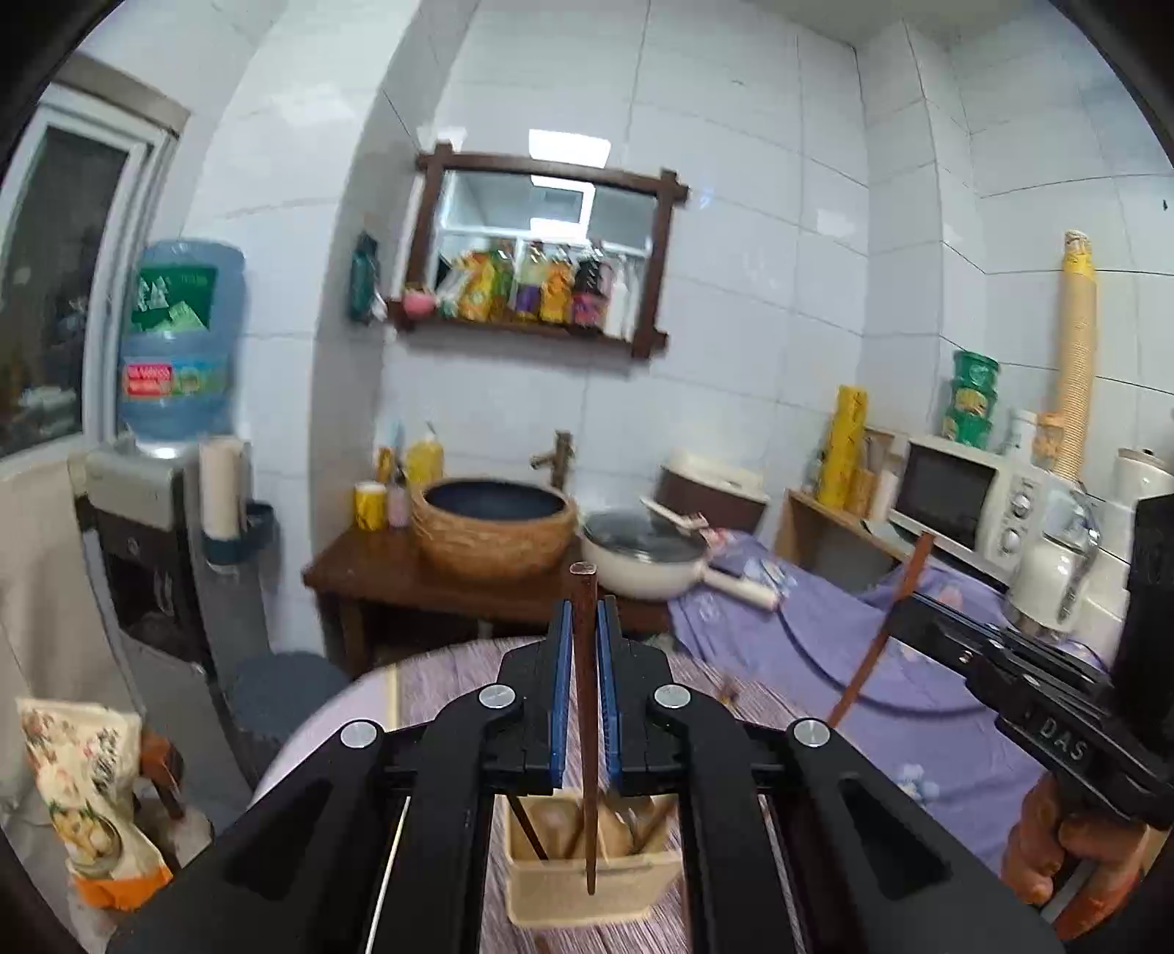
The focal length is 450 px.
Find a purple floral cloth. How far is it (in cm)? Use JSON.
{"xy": [844, 638], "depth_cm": 80.3}
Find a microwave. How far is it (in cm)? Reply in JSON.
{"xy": [968, 506], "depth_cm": 72.9}
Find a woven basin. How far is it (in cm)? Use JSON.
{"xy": [491, 525], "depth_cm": 85.8}
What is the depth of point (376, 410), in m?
1.18
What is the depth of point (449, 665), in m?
0.63
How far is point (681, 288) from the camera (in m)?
1.18
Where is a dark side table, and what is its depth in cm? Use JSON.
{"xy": [381, 572], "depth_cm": 88.7}
